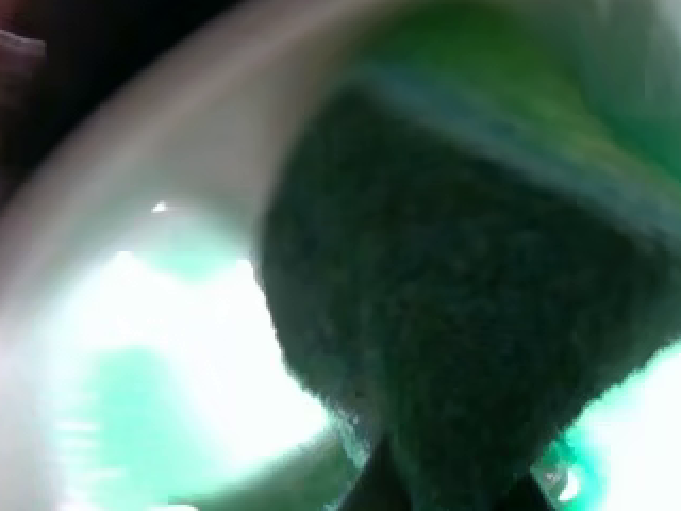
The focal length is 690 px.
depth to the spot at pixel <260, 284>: 10.0 centimetres
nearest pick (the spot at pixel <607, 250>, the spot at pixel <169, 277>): The spot at pixel <607, 250>
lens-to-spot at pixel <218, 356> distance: 10.6 centimetres
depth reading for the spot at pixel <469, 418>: 7.9 centimetres
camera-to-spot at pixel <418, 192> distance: 8.0 centimetres
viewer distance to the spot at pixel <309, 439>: 11.2 centimetres
